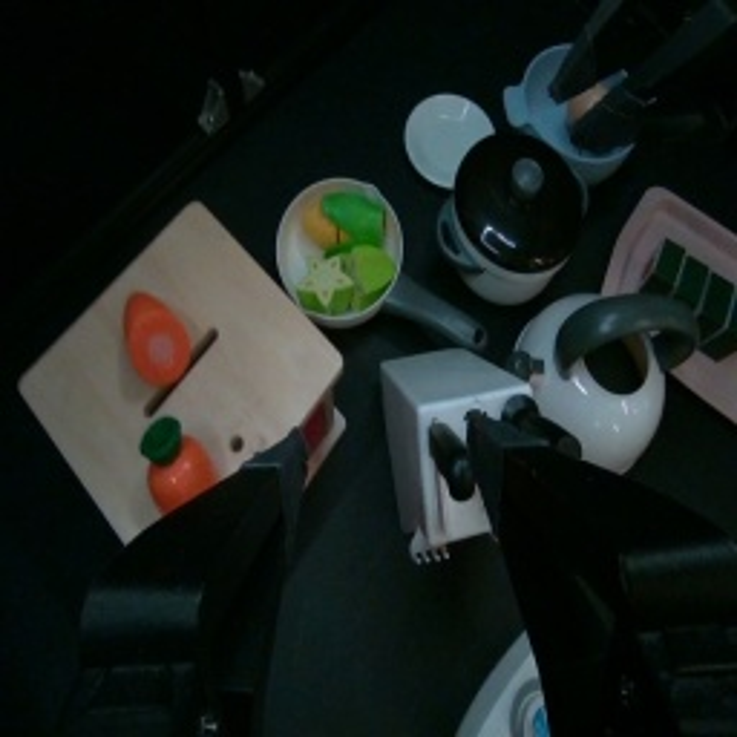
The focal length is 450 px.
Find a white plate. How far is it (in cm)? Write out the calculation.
Position in the image: (447, 130)
Edge pixels: (416, 169), (468, 100)
Size in the image = sqrt((468 - 416)**2 + (169 - 100)**2) = 86 px
Actual size ~ 8.6 cm
Depth = focal length * actual size / size in the image = 450 * 8.6 / 86 = 45.0 cm
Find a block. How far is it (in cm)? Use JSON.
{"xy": [421, 433], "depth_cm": 24.0}
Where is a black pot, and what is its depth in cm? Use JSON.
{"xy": [522, 208], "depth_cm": 35.0}
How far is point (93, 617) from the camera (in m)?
0.069
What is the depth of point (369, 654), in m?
0.319
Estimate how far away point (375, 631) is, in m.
0.323
